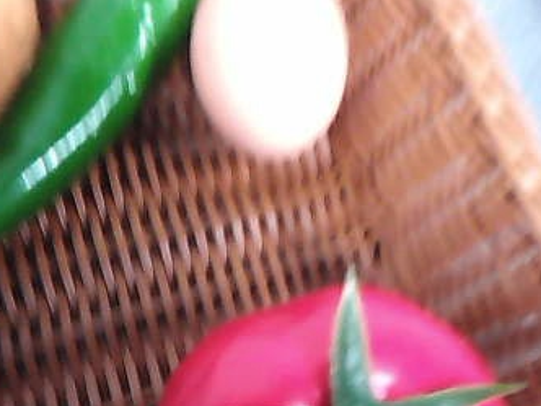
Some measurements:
Q: how about point [450, 308], is it farther than 20 in from the camera
Write 1 for yes and 0 for no.
A: 0
Q: Quick one: depth of point [95, 147]? Answer in inches. Roughly is fine. Just the number.
A: 8
Q: What distance separates point [427, 170] from point [339, 322]? Answer in inches. Roughly is fine. Just the number.
A: 3
Q: Range to point [486, 343]? Answer in inches. Roughly is fine. Just the number.
A: 7
Q: Distance of point [329, 176] relative to point [486, 343]? Answer in inches. Roughly is fine. Just the number.
A: 3
Q: closer to camera: point [339, 322] or point [329, 176]?
A: point [339, 322]
